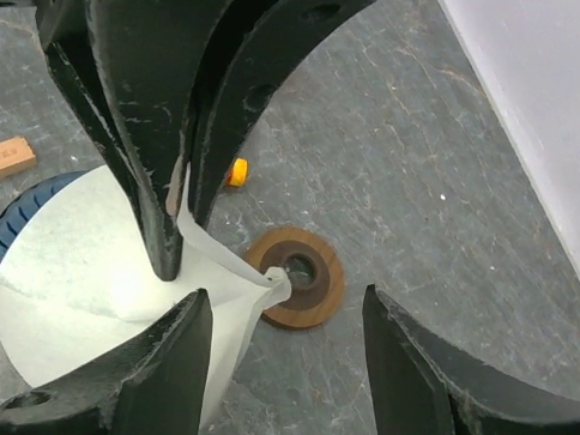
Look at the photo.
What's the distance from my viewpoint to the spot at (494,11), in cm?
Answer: That's 73.0 centimetres.
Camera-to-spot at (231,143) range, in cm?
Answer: I'd say 13.6 centimetres.
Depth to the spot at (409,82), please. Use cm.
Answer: Roughly 67.7 centimetres.
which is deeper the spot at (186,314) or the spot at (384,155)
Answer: The spot at (384,155) is deeper.
